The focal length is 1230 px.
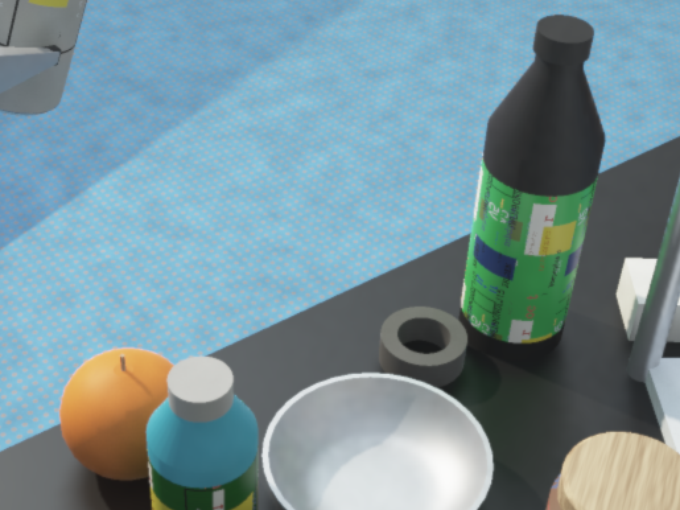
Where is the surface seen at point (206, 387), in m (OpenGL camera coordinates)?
(-0.061, -0.060, -0.558)

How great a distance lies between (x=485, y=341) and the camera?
74.2 cm

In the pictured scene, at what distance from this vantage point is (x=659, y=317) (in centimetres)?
70.1

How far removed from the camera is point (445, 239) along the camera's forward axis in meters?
2.365

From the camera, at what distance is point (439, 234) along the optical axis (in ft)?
7.797

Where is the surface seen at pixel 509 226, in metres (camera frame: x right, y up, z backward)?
(0.094, 0.016, -0.684)

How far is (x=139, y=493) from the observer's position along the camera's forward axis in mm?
650

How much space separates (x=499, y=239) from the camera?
2.275ft

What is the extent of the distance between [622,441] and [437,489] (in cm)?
15.8

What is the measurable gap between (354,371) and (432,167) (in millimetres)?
1850

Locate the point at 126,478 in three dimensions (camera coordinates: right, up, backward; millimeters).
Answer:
(-112, -117, -638)

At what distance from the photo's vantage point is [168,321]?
84.53 inches

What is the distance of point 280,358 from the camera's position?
28.94 inches

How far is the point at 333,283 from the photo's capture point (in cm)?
224.8
